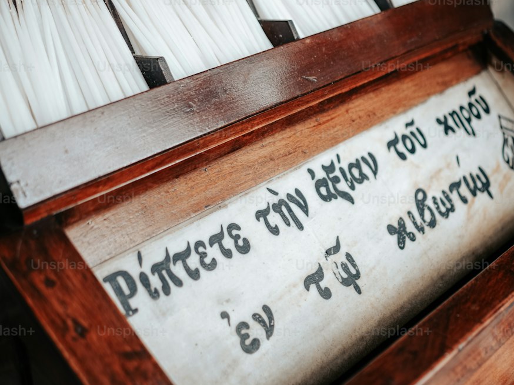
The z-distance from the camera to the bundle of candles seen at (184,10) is 4.0 feet.
